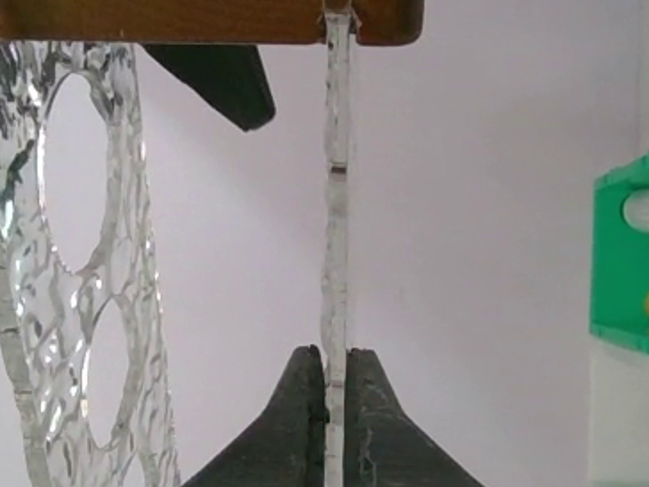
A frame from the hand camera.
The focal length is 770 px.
camera depth of point (x=150, y=74): 77.3 centimetres
depth reading for point (x=6, y=393): 75.3 centimetres
sensor-to-point (x=366, y=386) distance: 11.8 centimetres
proximity winner point (x=425, y=38) vs point (x=115, y=289): point (x=115, y=289)
point (x=608, y=81) camera distance: 73.4 centimetres
point (x=558, y=343) z distance from camera: 73.8 centimetres
direct distance point (x=366, y=386)–point (x=425, y=38): 67.7 centimetres
